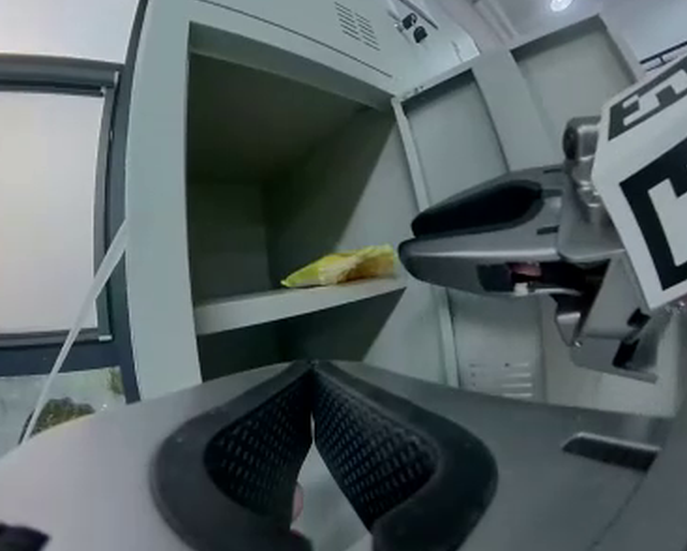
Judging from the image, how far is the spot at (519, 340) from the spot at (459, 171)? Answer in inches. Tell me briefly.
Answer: Looks like 7.1 inches.
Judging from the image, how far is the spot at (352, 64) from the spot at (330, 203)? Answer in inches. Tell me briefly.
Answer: Looks like 8.7 inches.
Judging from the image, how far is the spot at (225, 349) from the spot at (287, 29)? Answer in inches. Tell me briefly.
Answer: Looks like 21.1 inches.
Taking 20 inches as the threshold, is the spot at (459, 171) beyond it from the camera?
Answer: No.
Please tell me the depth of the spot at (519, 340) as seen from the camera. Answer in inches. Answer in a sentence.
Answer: It's roughly 10.3 inches from the lens.
